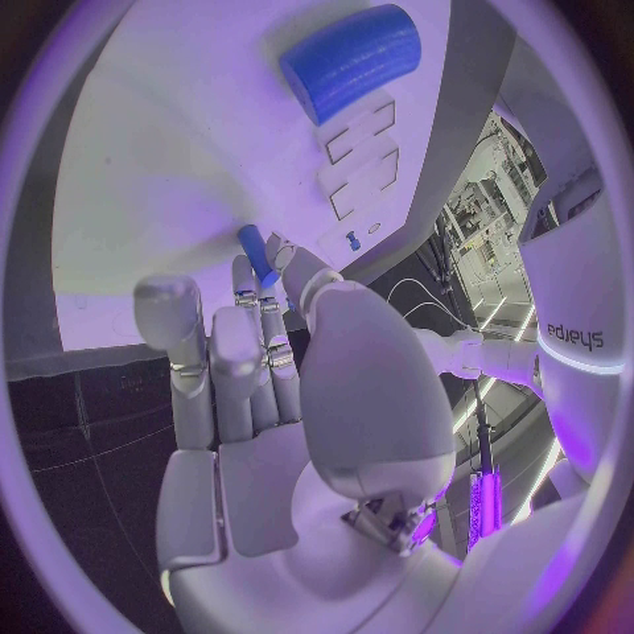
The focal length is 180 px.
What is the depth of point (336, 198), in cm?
13.0
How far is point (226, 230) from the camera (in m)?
0.13
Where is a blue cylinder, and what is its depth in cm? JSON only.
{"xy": [254, 245], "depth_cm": 12.3}
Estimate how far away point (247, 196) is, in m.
0.11
